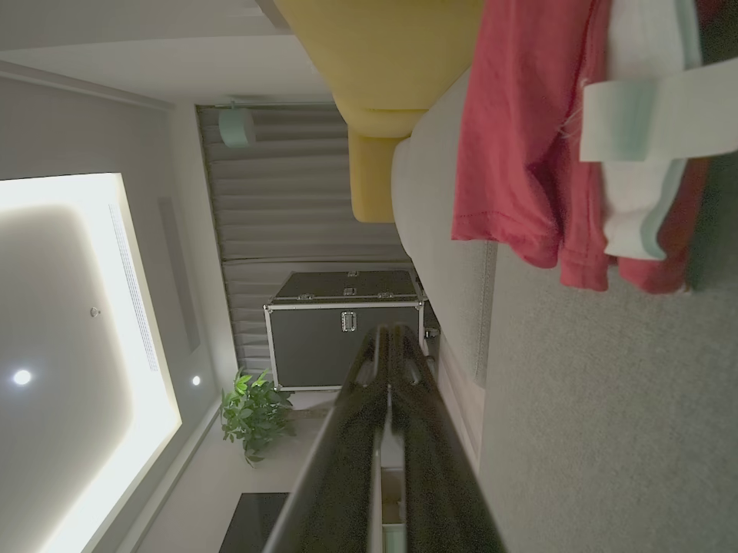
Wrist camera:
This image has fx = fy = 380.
The small pale tag @ (670, 115) and the surface at (483, 309): which one is nearer to the camera?

The small pale tag @ (670, 115)

How far off is the small pale tag @ (670, 115) from the surface at (483, 309), in cm? Roughly is fine. Say it as you would aloud.

Fifty centimetres

Between the surface at (423, 197) and the surface at (618, 402), which is at greater depth?

The surface at (423, 197)

What is the distance between the camera and the surface at (203, 150), in cm? Roughly is fine. Say it as you would aloud.

Three hundred fifty-nine centimetres

The surface at (77, 225) or the surface at (193, 103), which one's closer?

The surface at (77, 225)

So is the surface at (485, 196) further from the camera than 13 centimetres, would you say?

Yes

How far from the surface at (77, 225) is the surface at (618, 402), in cm? Roughly is fine. Say it as you would aloud.

Two hundred eighty-four centimetres

